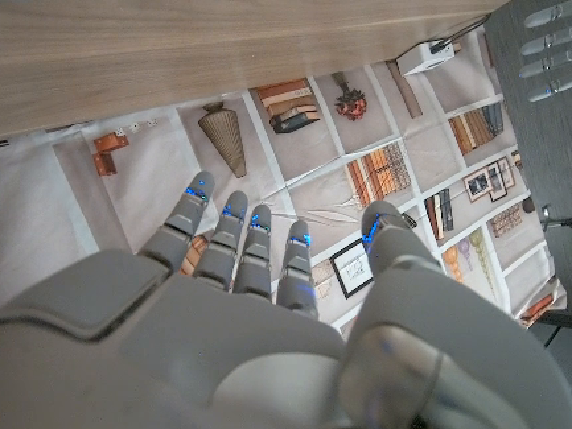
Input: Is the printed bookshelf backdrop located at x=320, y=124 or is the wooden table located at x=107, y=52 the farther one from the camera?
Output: The printed bookshelf backdrop
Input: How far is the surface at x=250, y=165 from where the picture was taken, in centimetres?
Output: 55.7 centimetres
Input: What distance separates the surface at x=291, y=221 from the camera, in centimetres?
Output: 58.8 centimetres
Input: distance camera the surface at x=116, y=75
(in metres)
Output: 0.354 metres
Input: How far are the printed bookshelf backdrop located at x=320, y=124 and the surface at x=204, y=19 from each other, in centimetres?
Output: 36.3 centimetres
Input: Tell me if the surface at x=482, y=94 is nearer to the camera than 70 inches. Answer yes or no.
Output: Yes
